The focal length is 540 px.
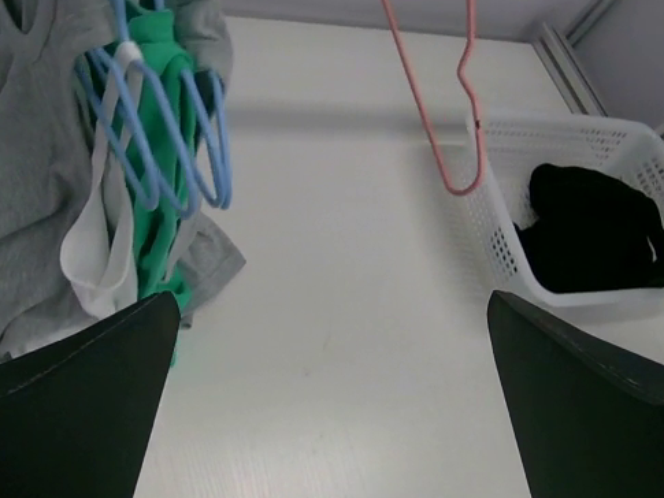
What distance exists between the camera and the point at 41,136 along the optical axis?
0.370m

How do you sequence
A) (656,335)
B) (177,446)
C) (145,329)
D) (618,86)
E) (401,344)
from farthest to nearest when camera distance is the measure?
(618,86), (656,335), (401,344), (177,446), (145,329)

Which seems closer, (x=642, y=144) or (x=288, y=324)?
(x=288, y=324)

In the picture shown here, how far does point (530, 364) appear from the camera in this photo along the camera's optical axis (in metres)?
0.119

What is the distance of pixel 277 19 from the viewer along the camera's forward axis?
2.641 feet

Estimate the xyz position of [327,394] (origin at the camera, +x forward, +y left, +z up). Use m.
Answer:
(0.535, 0.004, -0.144)

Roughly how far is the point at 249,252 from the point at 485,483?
342 millimetres

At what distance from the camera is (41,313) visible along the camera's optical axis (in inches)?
14.69

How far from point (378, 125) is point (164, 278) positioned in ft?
1.378

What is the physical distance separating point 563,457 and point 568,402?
0.012 m

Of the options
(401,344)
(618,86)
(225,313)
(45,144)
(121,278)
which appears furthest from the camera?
(618,86)

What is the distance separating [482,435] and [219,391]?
28.2 cm

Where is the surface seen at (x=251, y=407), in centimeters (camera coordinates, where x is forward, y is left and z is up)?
(50.5, 7.6, -14.8)

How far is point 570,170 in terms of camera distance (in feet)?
2.423

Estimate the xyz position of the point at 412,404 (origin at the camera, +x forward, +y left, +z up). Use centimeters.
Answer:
(56.1, -8.4, -16.2)

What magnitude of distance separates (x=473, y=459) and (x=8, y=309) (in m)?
0.448

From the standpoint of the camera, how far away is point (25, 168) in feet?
1.266

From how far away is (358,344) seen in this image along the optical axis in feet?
1.874

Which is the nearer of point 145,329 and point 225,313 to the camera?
point 145,329

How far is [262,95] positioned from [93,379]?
2.060 feet

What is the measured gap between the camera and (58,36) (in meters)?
0.229

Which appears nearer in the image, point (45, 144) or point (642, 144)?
point (45, 144)

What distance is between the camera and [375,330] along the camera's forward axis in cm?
58.6
